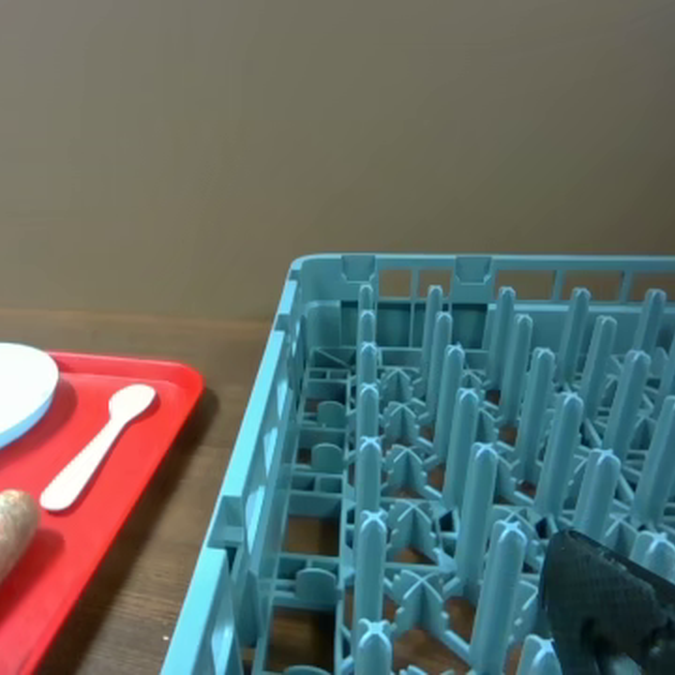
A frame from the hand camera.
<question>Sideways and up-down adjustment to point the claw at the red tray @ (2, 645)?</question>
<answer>0.125 m left and 0.193 m down, roughly.</answer>
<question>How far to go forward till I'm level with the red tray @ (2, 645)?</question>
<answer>Around 0.136 m to go.</answer>
